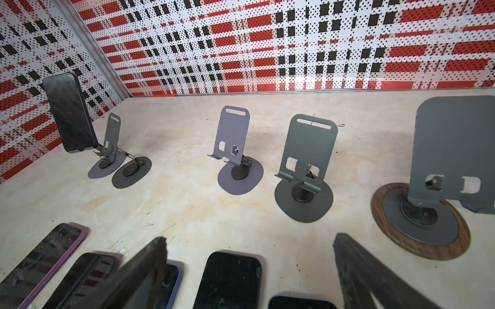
The grey stand at 454,145 is on the left or the right of the end effector?

right

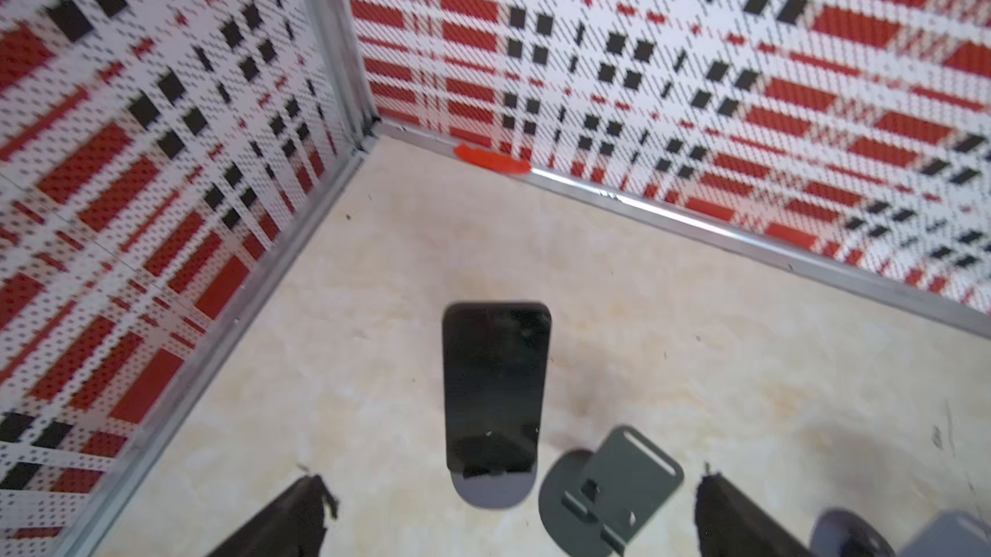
The dark grey phone stand at 604,489 is on the left or the right of the end effector?

right

